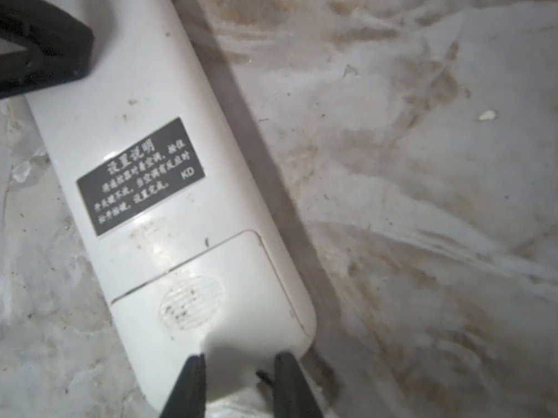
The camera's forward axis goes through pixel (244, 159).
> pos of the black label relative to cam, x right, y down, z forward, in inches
(-1.1, 0.1, 4.1)
